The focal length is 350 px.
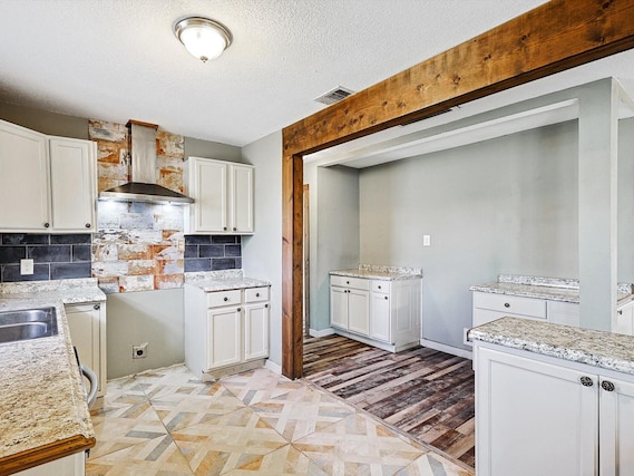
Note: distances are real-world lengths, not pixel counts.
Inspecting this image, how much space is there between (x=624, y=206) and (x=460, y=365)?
2011 millimetres

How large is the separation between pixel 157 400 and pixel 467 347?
312 centimetres

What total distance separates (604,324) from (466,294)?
169cm

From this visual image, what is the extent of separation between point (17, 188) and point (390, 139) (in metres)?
3.27

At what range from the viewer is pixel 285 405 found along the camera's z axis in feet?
9.06

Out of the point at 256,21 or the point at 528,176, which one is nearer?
the point at 256,21

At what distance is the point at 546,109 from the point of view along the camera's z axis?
8.72 ft

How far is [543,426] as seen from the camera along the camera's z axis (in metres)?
1.46

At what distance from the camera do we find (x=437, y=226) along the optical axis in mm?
4196

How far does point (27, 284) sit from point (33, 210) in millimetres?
651

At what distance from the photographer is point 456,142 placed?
3774mm

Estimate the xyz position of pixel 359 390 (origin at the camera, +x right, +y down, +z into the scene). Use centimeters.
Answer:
(37, 133, 306)

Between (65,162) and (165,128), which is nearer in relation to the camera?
(65,162)

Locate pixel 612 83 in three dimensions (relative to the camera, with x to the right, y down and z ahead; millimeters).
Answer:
(1873, -984, 2285)

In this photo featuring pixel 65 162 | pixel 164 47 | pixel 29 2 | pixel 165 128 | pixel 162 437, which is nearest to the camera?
pixel 29 2

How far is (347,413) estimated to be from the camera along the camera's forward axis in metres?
2.65

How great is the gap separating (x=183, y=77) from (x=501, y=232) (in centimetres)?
328

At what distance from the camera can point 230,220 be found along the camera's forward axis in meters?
3.58

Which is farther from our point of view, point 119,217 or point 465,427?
point 119,217

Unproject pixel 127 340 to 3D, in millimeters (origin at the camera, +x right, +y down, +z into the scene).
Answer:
(-1781, 963, 3217)

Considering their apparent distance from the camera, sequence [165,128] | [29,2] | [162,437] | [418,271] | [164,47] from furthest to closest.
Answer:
[418,271] → [165,128] → [162,437] → [164,47] → [29,2]

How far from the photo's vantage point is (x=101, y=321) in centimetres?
259

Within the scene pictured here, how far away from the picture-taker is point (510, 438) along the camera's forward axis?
1553 mm
